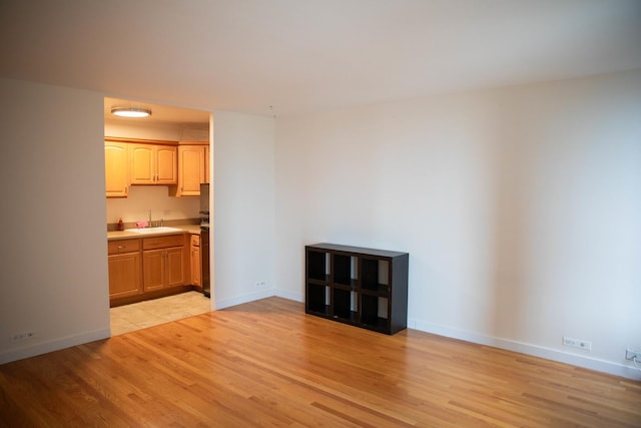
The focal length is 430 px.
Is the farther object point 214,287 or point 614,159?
point 214,287

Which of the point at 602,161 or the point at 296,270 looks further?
the point at 296,270

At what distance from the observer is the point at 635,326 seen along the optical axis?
346cm

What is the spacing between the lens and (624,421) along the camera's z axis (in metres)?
2.84

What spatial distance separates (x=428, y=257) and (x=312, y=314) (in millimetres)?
1573

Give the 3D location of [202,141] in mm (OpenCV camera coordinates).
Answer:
(-1757, -1077, 6391)

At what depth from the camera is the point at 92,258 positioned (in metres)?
4.24

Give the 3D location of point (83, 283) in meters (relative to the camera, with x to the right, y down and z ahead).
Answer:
(-2.32, 0.68, 4.19)

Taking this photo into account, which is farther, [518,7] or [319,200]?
[319,200]

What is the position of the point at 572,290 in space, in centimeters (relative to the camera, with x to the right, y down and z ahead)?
(220, 66, 373)

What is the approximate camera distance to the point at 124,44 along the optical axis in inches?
109

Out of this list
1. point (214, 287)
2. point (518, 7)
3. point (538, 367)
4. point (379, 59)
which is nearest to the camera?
point (518, 7)

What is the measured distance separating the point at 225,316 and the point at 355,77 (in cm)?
316

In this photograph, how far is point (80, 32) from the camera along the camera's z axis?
2549 millimetres

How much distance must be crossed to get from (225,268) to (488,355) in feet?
10.5

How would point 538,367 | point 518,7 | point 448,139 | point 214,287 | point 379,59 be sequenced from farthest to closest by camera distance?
point 214,287, point 448,139, point 538,367, point 379,59, point 518,7

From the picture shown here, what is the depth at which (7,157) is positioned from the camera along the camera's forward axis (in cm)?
368

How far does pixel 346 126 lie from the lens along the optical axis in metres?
5.19

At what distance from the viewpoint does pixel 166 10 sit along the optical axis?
225 cm

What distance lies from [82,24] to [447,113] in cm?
328

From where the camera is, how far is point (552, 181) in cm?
379

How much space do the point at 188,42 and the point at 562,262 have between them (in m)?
3.49

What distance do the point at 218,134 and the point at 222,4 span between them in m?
3.19
